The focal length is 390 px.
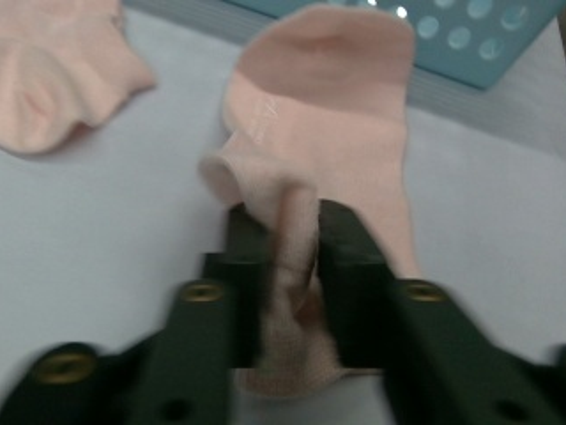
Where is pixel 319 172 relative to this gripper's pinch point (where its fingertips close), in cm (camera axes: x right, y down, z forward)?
(1.2, -2.2, 3.5)

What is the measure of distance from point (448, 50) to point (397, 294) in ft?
0.525

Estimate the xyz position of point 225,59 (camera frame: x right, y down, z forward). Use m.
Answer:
(-0.028, -0.073, 0.182)

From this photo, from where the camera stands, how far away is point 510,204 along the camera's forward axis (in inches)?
6.51

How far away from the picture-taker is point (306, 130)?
0.163 metres

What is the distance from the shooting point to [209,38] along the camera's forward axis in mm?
188

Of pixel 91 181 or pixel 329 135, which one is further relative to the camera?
pixel 329 135

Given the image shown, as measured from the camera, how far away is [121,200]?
0.439 feet

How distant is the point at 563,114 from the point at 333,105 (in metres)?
0.125

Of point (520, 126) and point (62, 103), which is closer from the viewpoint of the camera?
point (62, 103)

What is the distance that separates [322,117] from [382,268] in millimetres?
105

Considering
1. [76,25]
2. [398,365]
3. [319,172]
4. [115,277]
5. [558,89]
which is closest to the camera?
[398,365]

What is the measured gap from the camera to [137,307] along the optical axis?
11.6 centimetres

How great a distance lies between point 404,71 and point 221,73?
0.080 metres

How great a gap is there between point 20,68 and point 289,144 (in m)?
0.120

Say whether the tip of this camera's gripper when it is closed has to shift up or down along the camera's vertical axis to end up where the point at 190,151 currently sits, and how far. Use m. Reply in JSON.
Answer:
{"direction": "up", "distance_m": 0.031}

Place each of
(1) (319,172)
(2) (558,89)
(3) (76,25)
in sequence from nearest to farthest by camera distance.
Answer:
(1) (319,172)
(3) (76,25)
(2) (558,89)

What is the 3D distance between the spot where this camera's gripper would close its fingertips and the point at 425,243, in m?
0.061

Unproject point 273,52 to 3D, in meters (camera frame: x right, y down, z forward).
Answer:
(-0.004, -0.068, 0.162)

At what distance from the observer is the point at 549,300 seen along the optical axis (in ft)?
0.474

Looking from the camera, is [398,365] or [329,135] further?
[329,135]

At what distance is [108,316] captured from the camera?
113mm

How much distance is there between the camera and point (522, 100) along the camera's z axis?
205 millimetres

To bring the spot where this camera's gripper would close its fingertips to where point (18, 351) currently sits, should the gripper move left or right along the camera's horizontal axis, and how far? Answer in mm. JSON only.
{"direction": "left", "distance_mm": 76}

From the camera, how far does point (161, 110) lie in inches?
6.25

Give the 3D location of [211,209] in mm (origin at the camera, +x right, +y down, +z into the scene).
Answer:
(-26, -1, 138)

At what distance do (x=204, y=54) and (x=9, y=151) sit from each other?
95 millimetres
